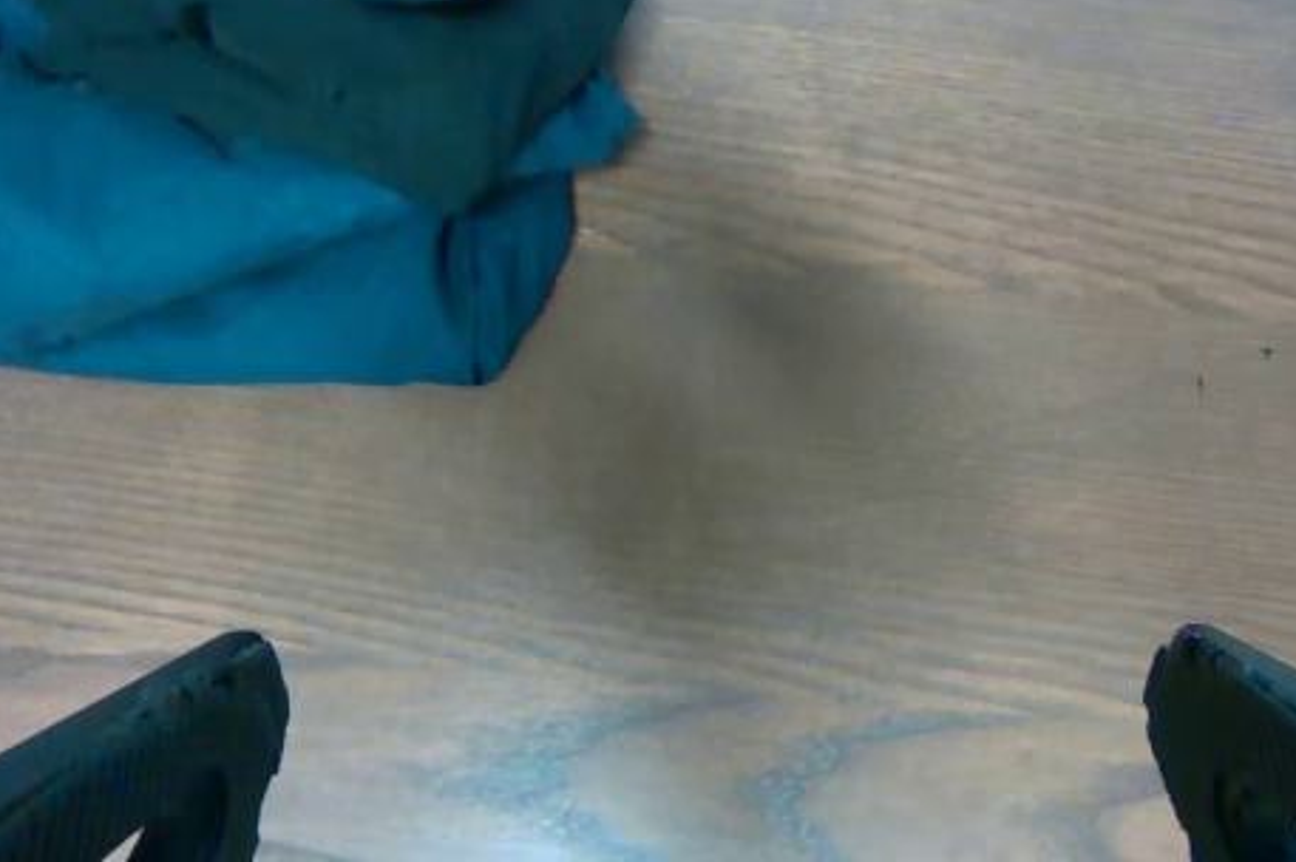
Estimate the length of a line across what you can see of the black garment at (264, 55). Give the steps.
True size ~ 21.9 cm
Edges: (35, 51), (605, 61)
Size in the image = sqrt((605 - 35)**2 + (61 - 51)**2) = 570 px
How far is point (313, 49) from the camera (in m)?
0.311
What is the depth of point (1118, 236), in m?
0.433
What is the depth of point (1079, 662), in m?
0.355
